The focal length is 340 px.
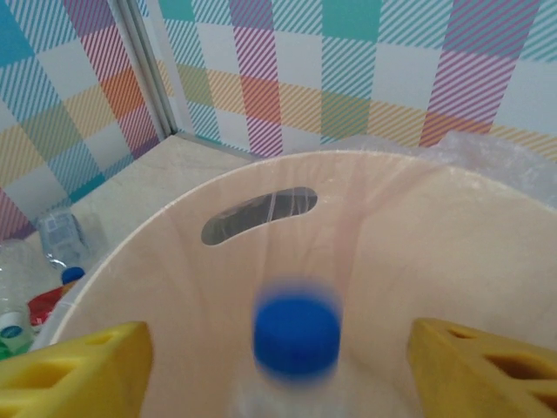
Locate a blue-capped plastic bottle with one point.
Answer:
(297, 334)

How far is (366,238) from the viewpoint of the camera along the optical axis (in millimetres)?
271

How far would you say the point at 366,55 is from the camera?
50.3 centimetres

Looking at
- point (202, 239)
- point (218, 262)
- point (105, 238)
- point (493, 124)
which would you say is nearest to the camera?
point (202, 239)

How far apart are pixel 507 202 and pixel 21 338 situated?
1.881 feet

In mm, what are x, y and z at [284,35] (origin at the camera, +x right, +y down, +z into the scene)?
(16, -286, 556)

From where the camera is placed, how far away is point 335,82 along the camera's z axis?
1.830 feet

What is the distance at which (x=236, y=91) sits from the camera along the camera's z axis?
691 millimetres

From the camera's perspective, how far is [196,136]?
856mm

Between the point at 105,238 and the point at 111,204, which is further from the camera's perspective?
the point at 111,204

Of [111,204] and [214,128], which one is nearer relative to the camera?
[111,204]

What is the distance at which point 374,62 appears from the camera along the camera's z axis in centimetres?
50.3

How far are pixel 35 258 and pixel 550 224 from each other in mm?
661

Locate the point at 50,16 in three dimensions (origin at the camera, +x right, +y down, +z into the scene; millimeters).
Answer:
(-393, -338, 593)

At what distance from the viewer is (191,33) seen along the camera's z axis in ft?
2.16

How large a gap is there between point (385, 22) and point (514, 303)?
15.82 inches

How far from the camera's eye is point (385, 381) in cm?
38.5

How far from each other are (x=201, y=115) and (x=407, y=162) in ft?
2.17
